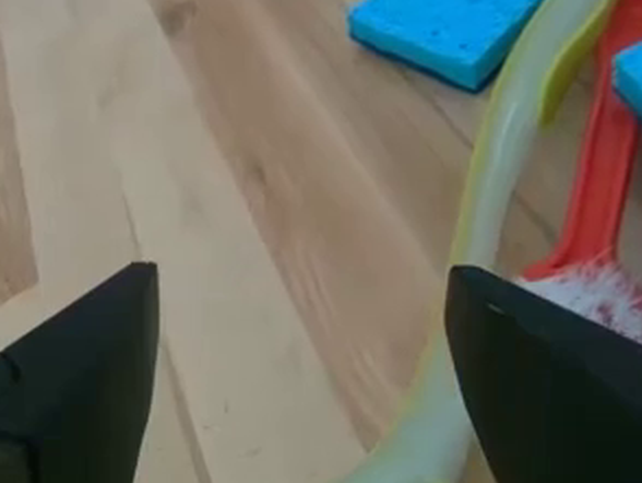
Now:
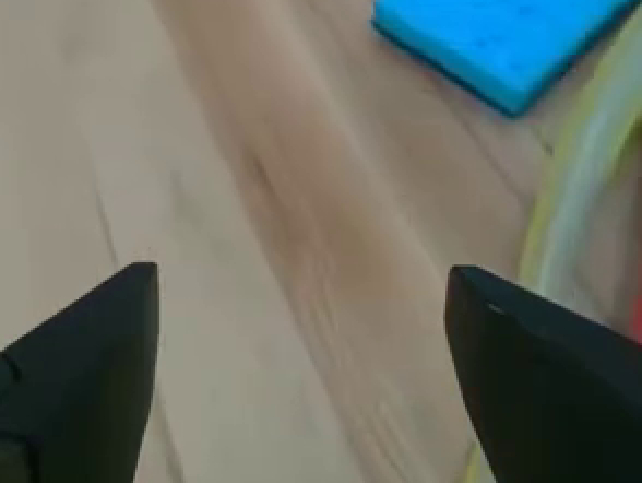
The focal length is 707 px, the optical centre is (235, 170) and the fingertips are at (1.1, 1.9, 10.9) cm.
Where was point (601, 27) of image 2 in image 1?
out of view
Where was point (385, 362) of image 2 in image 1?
[363, 313]
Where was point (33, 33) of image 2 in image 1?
[80, 93]
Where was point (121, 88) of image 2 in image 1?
[147, 124]
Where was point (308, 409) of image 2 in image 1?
[298, 359]
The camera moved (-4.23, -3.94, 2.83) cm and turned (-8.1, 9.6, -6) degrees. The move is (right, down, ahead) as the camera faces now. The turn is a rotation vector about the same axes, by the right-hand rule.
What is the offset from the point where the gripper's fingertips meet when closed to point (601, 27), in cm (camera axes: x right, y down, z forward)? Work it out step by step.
Same point in image 1: out of view, so can't triangulate
Depth: about 22.5 cm
Right of the camera: about 11.8 cm
Down from the camera: about -4.6 cm
From the fingertips = (right, down, depth) - fingertips = (11.8, -4.6, 22.5) - (1.1, 1.9, 10.9) = (10.7, -6.5, 11.6) cm
Would closing now pinch that exact spot? no
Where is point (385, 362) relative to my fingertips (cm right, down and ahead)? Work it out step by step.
Same point in image 1: (363, 313)
Lens distortion: small
Corrected for the turn = (363, 313) rotated by (8.1, -9.6, 6) degrees = (232, 216)
Shift in x = 232 - 385 = -153 px
Pixels from centre = 232 - 235 = -3 px
Depth = (focal length * move right - pixels from centre * move ahead) / shift = (707 * (-4.23) - (-3) * 2.83) / (-153) = (-2990.61 - (-8.49)) / (-153) = -2982.12 / (-153) = 19.5 cm
Right of the camera = (x - centre x) * depth / focal length = (385 - 235) * 19.5 / 707 = 4.1 cm
Down from the camera = (y - centre y) * depth / focal length = (362 - 170) * 19.5 / 707 = 5.3 cm
From the fingertips = (right, down, depth) - fingertips = (4.1, 5.3, 19.5) - (1.1, 1.9, 10.9) = (3.0, 3.4, 8.6) cm
Would closing now pinch that exact spot? no
